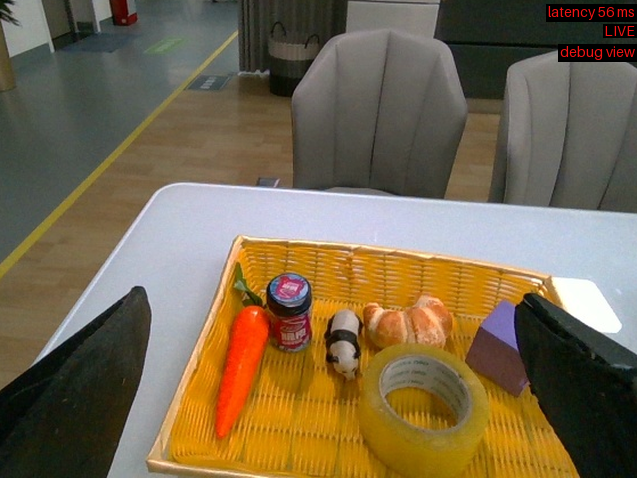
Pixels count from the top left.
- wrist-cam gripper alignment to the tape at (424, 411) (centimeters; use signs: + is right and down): [12.8, 32.4]
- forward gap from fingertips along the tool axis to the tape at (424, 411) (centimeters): 20.9
